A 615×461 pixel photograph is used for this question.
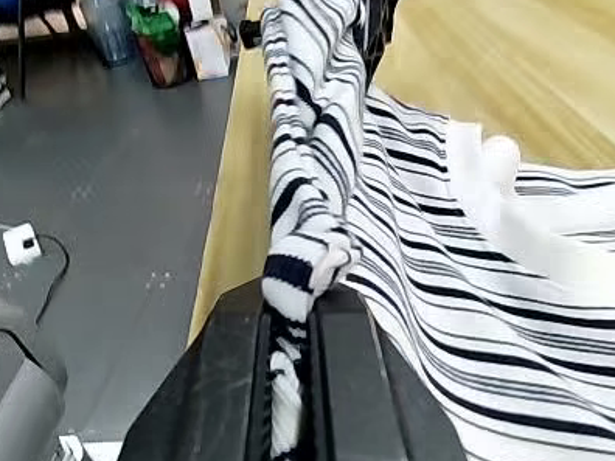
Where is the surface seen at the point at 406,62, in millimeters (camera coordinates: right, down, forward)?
(90, -153, 444)

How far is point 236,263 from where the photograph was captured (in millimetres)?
243

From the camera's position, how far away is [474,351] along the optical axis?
0.527 feet

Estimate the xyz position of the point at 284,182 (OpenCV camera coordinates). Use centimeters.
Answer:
(-0.5, -1.0, 9.9)

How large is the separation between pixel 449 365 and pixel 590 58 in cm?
35.7

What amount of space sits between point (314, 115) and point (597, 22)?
0.459 meters

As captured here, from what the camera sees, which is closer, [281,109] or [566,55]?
[281,109]

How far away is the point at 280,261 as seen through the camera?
7.8cm

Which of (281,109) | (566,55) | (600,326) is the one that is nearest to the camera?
(281,109)

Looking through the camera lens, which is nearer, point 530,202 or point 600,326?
point 600,326

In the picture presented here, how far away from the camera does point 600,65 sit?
0.383 metres

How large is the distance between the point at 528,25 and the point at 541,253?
37.0 cm

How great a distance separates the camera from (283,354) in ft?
0.231

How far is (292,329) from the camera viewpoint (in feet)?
0.239

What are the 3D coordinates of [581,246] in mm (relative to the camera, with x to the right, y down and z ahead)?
(108, 6, 189)

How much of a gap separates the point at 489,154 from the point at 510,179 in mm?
17

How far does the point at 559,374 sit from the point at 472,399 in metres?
0.032

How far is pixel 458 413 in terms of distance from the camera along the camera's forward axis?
0.468ft

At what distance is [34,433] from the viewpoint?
0.232 m

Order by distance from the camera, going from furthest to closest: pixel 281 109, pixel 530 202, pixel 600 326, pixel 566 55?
pixel 566 55, pixel 530 202, pixel 600 326, pixel 281 109

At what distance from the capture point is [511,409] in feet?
0.472

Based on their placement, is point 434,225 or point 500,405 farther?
point 434,225

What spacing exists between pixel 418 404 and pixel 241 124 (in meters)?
0.345
